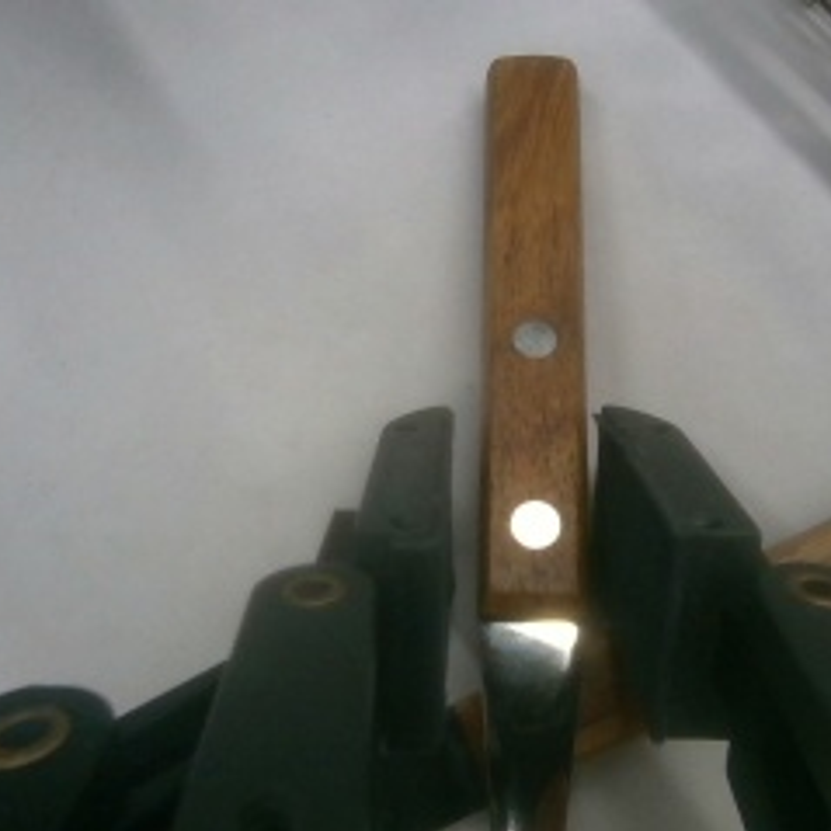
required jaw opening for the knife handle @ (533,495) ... 0.5in
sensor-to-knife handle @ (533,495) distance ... 3.2in
